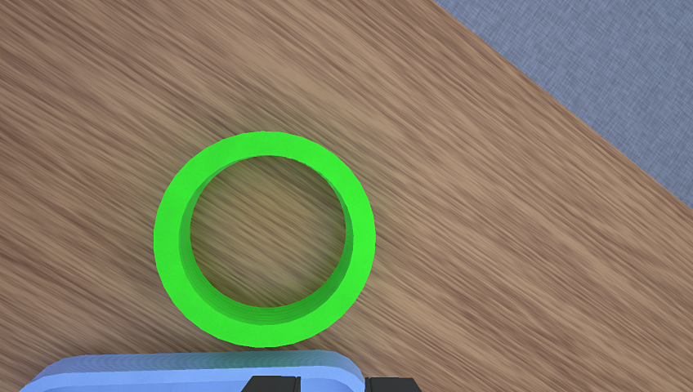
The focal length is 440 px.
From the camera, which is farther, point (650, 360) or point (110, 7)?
point (650, 360)

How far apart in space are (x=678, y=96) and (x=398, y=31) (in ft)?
4.618

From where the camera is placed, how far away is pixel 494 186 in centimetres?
23.3

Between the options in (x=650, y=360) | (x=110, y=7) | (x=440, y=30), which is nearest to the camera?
(x=110, y=7)

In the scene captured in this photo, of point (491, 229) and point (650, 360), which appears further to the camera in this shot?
point (650, 360)

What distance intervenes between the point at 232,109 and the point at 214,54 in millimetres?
27

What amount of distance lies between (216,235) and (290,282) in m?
0.043

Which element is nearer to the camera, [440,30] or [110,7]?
[110,7]

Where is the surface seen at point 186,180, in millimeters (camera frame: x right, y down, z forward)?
(-68, -7, 186)

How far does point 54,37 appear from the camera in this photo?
0.644ft

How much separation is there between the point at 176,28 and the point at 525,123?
0.180 meters

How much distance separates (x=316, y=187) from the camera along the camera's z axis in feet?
0.718

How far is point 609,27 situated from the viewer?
3.973ft

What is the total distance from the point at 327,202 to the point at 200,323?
0.081m

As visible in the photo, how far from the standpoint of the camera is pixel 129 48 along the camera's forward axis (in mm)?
201

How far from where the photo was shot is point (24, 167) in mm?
199

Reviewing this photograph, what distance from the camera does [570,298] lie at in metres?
0.245

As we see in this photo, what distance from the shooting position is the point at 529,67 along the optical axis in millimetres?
1186

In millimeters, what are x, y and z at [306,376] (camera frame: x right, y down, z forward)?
(-19, 85, 207)

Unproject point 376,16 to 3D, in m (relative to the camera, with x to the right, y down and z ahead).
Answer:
(0.015, -0.088, 0.217)

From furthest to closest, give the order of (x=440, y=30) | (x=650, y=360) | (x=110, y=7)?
(x=650, y=360) > (x=440, y=30) > (x=110, y=7)

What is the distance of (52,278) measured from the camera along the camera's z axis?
204 millimetres

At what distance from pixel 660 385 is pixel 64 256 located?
0.331m
